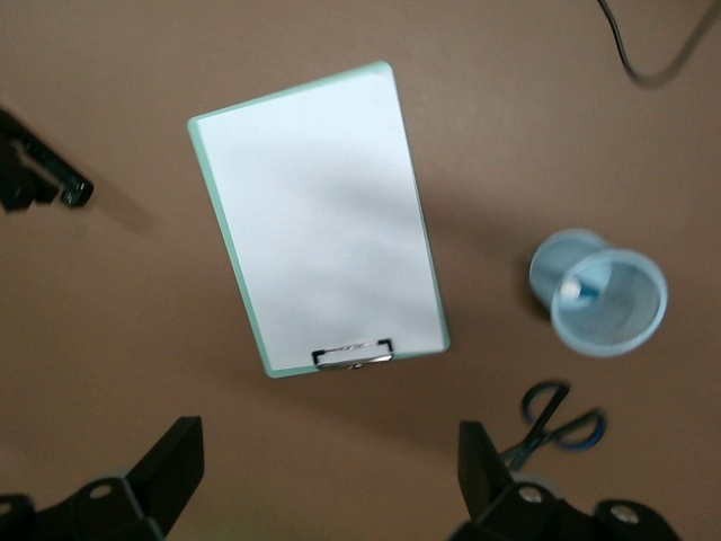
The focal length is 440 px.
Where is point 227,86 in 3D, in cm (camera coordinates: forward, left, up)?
(44.9, 14.1, 19.3)

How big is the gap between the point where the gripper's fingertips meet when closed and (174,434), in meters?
0.06

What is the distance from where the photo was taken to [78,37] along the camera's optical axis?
45.6 cm

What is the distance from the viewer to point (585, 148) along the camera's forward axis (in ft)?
1.37

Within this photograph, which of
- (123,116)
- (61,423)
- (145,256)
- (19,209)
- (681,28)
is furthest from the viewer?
(61,423)

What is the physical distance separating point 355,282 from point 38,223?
1.286 ft

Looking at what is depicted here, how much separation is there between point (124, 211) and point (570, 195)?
0.49m

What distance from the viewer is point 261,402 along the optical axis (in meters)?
0.55

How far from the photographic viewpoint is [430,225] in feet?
1.51

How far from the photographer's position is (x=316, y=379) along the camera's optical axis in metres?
0.53

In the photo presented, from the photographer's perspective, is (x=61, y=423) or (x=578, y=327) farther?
(x=61, y=423)

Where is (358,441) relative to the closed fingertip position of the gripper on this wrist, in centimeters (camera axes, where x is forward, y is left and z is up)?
(38.0, -0.5, -15.1)

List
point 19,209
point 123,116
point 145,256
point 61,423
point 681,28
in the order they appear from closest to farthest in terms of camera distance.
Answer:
point 681,28, point 19,209, point 123,116, point 145,256, point 61,423

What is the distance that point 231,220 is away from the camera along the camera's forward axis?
1.597ft

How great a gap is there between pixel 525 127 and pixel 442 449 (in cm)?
37.7

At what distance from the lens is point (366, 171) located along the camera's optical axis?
1.482 ft

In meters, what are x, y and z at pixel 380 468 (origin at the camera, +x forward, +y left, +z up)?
(0.550, -0.021, -0.248)

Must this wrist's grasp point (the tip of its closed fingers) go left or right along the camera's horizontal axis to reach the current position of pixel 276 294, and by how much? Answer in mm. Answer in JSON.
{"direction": "left", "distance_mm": 89}

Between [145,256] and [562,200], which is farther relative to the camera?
[145,256]

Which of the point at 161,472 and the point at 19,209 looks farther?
the point at 19,209

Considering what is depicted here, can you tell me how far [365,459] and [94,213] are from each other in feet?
1.46

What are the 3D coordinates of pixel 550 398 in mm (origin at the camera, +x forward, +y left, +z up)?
(491, -212, -143)

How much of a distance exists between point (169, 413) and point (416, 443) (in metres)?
0.32

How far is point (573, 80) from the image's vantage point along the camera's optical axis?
1.328 feet

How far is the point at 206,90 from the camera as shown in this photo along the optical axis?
45.3 cm

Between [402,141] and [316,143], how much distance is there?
9.0cm

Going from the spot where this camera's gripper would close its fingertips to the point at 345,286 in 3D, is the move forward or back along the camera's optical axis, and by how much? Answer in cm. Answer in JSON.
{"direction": "forward", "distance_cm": 32.4}
